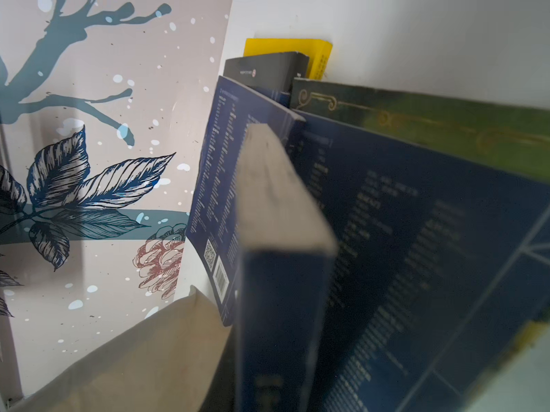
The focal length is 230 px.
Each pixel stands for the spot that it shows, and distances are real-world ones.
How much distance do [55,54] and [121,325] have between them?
0.673 metres

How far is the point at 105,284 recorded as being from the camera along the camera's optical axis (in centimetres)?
57.3

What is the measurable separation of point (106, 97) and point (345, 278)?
0.478m

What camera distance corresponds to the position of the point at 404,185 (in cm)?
9.7

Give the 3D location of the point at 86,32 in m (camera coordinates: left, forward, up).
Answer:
(0.293, 0.329, 0.252)

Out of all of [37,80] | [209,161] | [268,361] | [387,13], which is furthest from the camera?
[37,80]

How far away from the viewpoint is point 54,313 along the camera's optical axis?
54.6cm

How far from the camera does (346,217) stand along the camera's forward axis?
0.117 meters

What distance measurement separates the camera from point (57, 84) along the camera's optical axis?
34.4 centimetres

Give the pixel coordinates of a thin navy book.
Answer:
(283, 303)

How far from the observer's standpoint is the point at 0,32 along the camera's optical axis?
287 mm

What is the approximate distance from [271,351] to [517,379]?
0.117 metres

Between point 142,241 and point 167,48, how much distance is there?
412mm

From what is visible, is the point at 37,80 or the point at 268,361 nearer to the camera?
the point at 268,361

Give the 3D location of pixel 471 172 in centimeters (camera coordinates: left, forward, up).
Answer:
(-6.3, 8.1, 1.0)

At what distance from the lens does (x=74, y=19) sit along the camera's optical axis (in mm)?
317

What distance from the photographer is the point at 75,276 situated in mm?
526

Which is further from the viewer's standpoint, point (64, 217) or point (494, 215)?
point (64, 217)
